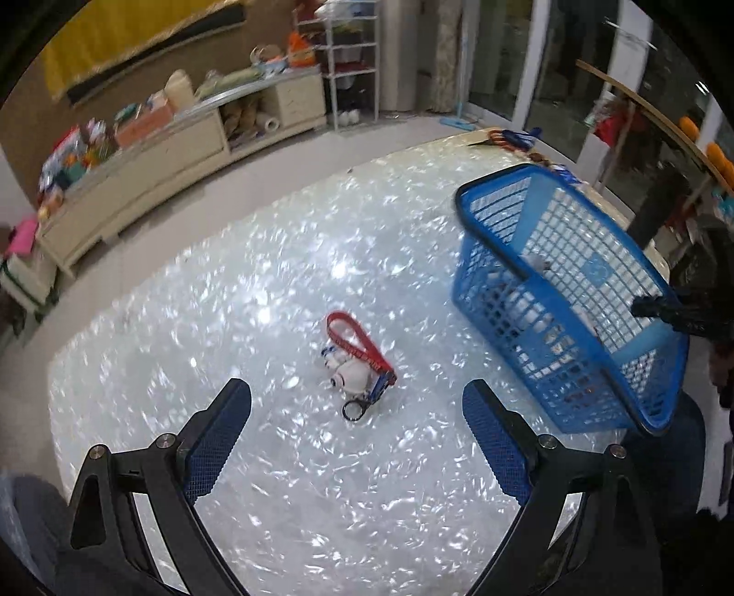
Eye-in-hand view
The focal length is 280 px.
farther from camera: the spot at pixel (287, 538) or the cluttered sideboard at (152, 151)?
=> the cluttered sideboard at (152, 151)
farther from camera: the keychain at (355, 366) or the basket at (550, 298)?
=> the keychain
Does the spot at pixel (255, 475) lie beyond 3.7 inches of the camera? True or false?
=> true
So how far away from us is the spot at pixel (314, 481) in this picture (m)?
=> 0.23 metres
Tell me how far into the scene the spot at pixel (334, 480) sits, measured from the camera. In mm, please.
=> 227 millimetres
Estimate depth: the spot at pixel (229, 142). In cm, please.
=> 128 centimetres
